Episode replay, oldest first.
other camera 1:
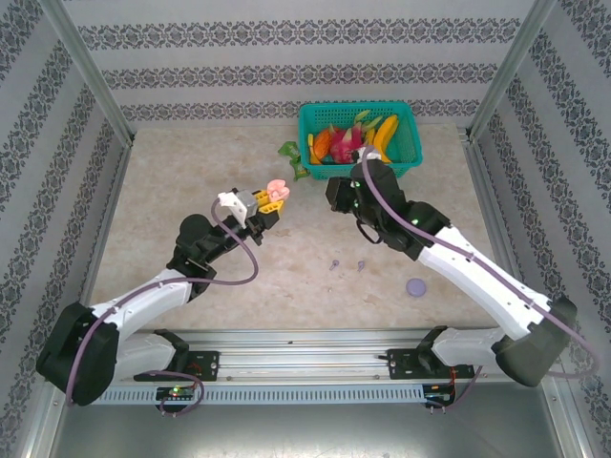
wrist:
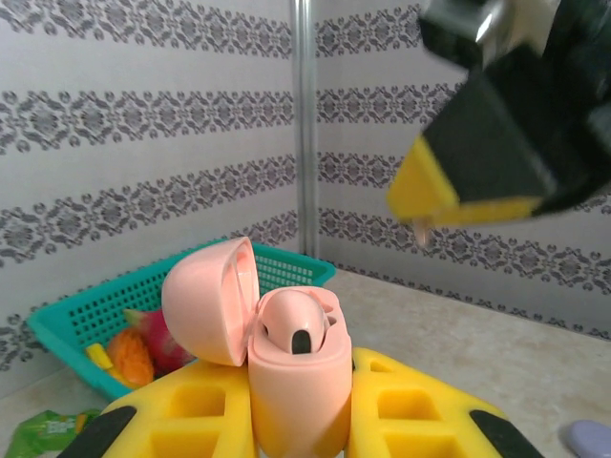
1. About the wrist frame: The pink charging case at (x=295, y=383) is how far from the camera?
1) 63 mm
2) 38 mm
1
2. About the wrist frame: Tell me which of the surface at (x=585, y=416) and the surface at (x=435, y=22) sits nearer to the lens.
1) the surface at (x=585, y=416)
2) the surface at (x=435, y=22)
2
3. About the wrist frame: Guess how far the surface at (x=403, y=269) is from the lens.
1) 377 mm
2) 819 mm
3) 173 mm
2
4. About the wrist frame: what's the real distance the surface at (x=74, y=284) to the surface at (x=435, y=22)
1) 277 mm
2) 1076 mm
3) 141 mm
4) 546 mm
4
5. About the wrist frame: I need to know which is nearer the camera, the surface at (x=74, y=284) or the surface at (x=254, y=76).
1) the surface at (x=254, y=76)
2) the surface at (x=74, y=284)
2
